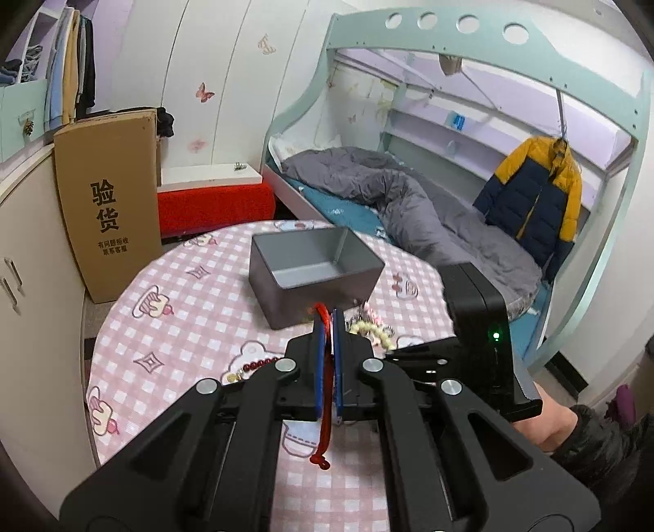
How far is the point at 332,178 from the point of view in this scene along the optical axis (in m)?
1.414

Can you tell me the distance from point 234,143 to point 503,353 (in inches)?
70.58

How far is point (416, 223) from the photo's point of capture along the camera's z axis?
0.979 metres

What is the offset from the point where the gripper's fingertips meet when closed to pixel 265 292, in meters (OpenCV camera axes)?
(-0.069, 0.008, 0.137)

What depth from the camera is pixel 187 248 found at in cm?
33.2

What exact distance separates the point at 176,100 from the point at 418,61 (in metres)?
2.012

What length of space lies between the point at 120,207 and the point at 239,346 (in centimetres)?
91.7

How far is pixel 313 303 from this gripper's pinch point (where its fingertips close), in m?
0.144

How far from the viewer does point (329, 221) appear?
1198mm

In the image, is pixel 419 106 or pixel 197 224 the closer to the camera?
pixel 197 224

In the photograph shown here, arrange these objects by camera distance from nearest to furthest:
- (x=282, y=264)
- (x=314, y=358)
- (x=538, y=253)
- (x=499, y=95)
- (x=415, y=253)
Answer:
(x=314, y=358), (x=282, y=264), (x=415, y=253), (x=538, y=253), (x=499, y=95)

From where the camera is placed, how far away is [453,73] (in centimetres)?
91.3

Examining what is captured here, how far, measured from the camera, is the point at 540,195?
3.584 feet

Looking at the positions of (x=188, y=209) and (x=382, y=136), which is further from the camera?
(x=382, y=136)

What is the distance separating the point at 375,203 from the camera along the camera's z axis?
1410mm

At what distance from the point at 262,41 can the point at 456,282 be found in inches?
70.33

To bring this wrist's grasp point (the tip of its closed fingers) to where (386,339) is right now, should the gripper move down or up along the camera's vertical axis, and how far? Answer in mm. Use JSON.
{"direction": "down", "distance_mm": 70}

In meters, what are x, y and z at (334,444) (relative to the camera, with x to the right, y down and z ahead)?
(0.004, 0.169, 0.176)

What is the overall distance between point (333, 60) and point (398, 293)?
186.4 cm

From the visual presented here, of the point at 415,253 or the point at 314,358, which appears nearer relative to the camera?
the point at 314,358

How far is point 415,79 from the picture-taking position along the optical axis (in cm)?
179.5

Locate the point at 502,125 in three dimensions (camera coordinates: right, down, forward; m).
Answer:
(1.285, -0.940, 1.367)

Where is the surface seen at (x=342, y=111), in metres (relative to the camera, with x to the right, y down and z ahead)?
(0.108, -1.146, 1.833)

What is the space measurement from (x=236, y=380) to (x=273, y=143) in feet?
5.515

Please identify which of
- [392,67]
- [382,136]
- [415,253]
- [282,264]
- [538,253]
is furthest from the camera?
[382,136]

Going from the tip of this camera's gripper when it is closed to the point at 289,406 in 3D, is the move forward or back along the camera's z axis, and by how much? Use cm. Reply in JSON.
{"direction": "back", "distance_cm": 6.8}

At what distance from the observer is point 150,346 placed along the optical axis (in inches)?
7.78
